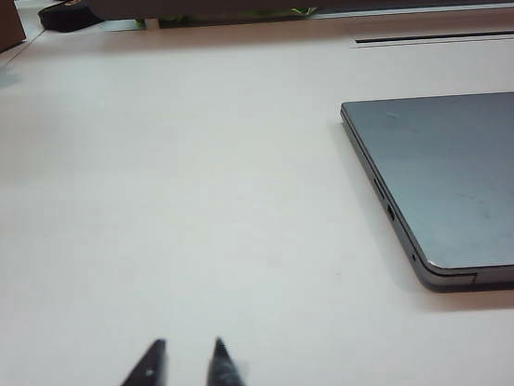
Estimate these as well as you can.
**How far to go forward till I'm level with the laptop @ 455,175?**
8.6 in

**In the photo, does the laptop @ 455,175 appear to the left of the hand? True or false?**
False

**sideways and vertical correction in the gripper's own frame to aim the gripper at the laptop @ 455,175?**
6.9 in right and 2.6 in down

